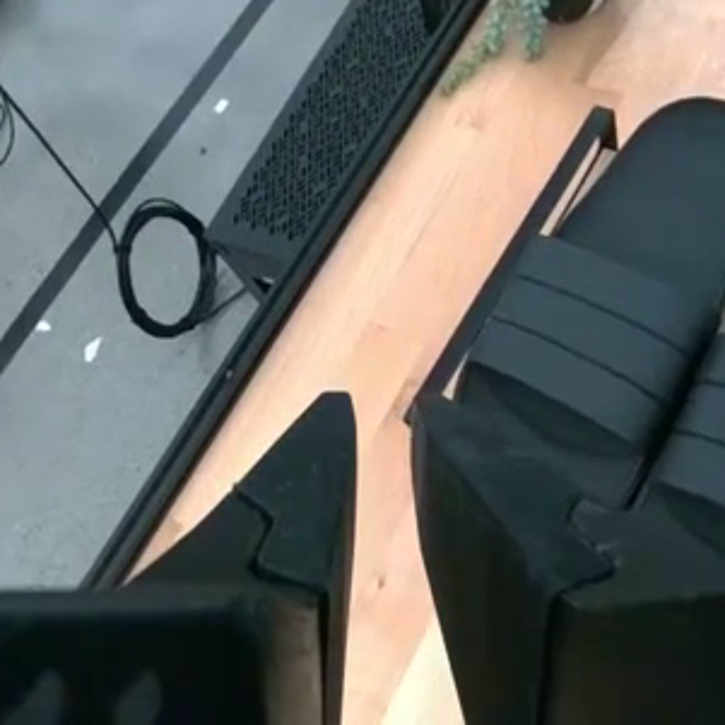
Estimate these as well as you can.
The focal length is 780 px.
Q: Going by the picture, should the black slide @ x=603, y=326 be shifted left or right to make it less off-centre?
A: Left.
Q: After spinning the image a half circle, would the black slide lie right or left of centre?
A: Left.
